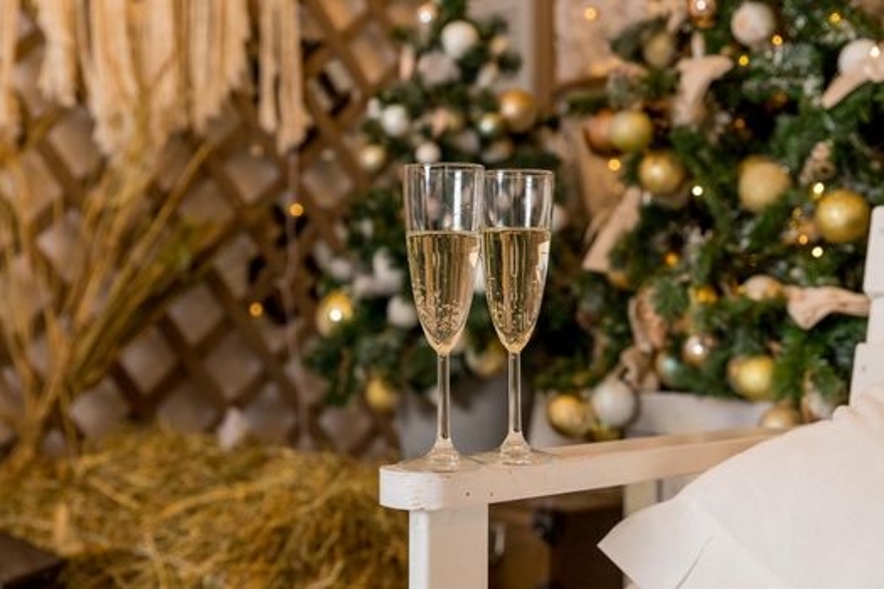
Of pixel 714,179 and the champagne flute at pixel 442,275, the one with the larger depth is pixel 714,179.
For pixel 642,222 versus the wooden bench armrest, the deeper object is pixel 642,222.
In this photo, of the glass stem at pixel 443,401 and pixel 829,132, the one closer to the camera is the glass stem at pixel 443,401.
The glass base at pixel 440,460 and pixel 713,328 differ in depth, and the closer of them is the glass base at pixel 440,460.
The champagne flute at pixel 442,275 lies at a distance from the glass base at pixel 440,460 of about 15 centimeters.
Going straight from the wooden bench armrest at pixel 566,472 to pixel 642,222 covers 78 centimeters.
